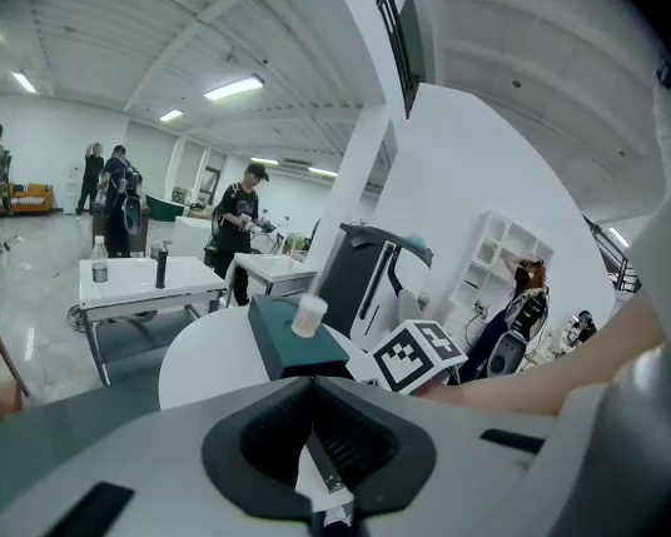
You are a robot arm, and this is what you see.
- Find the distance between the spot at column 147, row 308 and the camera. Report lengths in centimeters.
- 57.6 centimeters
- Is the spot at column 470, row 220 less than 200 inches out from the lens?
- Yes
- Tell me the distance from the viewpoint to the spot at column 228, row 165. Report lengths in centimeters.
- 528.6 centimeters
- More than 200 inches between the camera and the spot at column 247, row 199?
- No
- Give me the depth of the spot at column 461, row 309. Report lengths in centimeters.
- 193.0 centimeters
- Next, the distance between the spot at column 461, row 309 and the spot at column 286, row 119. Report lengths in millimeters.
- 3912 millimeters
